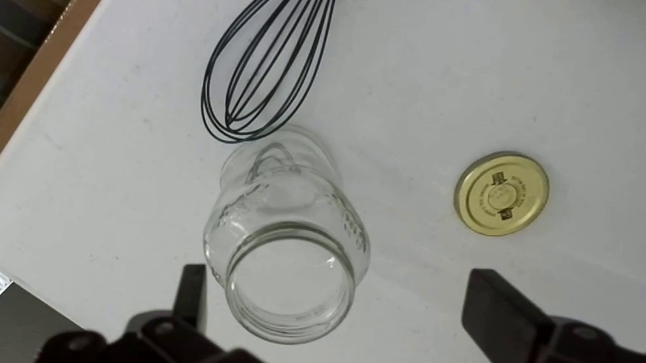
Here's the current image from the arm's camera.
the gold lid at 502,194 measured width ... 7 cm.
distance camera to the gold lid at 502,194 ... 36 cm.
